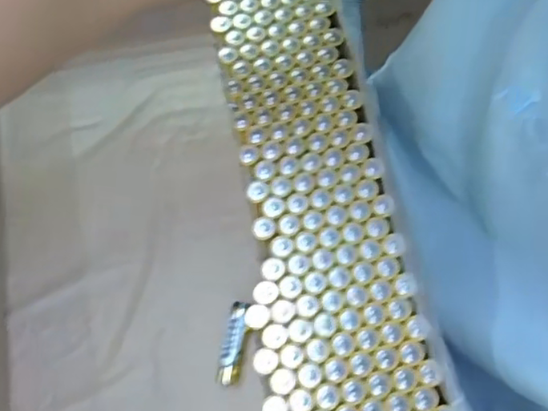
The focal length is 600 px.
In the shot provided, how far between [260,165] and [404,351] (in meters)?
0.14

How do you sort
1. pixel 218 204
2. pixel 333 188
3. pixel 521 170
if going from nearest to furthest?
pixel 521 170 < pixel 333 188 < pixel 218 204

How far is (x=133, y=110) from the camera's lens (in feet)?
1.42

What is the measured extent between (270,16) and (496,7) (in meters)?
0.17

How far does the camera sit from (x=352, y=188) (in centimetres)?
35.8

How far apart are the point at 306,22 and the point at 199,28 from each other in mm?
78

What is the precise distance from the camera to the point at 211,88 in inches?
17.07

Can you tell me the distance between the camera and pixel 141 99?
43.5 centimetres

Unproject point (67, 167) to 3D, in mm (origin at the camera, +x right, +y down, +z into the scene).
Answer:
(-144, -27, 422)

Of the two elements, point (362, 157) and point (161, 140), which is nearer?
point (362, 157)

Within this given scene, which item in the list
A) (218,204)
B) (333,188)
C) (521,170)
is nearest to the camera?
(521,170)

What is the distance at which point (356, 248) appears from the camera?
1.128 ft

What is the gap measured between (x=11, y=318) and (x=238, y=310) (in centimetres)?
14.1

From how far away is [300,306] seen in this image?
333 mm

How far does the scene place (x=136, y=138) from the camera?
427mm

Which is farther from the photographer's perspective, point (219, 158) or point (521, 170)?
point (219, 158)

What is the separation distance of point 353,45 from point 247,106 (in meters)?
0.08

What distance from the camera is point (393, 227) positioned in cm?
34.9

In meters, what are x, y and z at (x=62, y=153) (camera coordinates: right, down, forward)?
(-0.148, -0.037, 0.424)

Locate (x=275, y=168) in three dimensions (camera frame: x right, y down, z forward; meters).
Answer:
(0.001, -0.022, 0.362)

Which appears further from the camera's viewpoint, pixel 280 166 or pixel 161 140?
pixel 161 140

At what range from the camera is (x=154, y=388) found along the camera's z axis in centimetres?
36.4

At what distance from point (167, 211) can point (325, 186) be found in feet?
0.38
